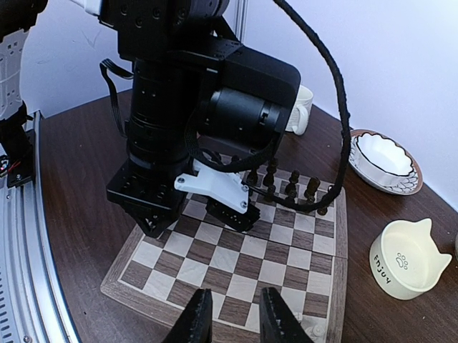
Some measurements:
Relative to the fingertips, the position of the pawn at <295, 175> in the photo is higher.
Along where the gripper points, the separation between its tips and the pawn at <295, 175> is 25.5 cm.
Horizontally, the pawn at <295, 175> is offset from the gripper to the right.
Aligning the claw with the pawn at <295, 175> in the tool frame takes 9.0 cm right and 6.1 cm down.
